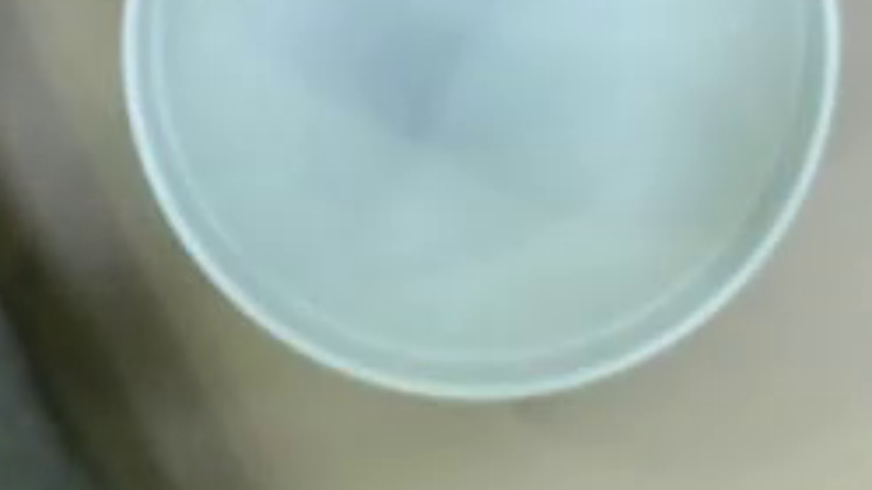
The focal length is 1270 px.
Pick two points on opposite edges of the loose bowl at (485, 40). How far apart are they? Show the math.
True size ≈ 11.1 cm
Edges: (124, 45), (838, 45)
Size in the image = 838 - 124 = 714 px
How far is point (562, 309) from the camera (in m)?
0.218
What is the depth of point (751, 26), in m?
0.210
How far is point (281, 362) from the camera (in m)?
0.253
